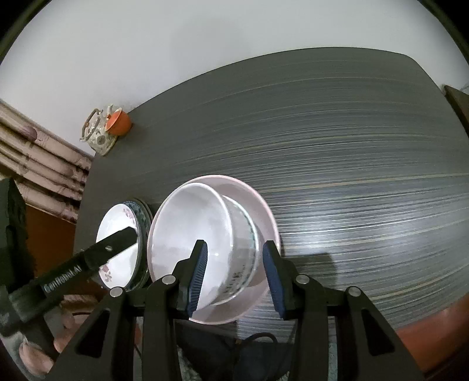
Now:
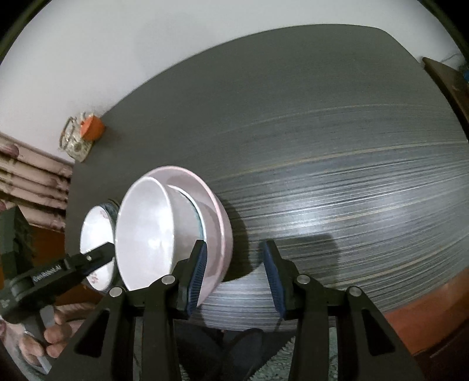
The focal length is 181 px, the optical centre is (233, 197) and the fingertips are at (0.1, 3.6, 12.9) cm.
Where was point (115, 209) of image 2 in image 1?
[142, 209]
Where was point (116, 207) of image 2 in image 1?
[143, 207]
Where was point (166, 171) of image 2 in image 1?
[214, 179]
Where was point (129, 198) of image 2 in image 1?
[168, 202]
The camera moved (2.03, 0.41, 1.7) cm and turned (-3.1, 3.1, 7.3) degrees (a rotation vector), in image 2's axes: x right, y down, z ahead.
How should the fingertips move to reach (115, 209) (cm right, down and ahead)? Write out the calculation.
In image 1: (142, 209)
Lens distortion: too large to triangulate
Estimated depth ~ 27.1 cm
Right of the camera ~ -20.8 cm
Down from the camera ~ 2.1 cm
From the fingertips = (right, down, depth) - fingertips = (-20.8, 2.1, 27.1) - (0.1, 3.6, 12.9) = (-20.9, -1.5, 14.2) cm
Between the fingers? no
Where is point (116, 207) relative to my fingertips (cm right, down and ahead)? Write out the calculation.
In image 1: (143, 207)
Lens distortion: too large to triangulate
Estimated depth ~ 27.9 cm
Right of the camera ~ -21.3 cm
Down from the camera ~ 1.7 cm
From the fingertips = (right, down, depth) - fingertips = (-21.3, 1.7, 27.9) - (0.1, 3.6, 12.9) = (-21.4, -1.9, 15.0) cm
Between the fingers? no
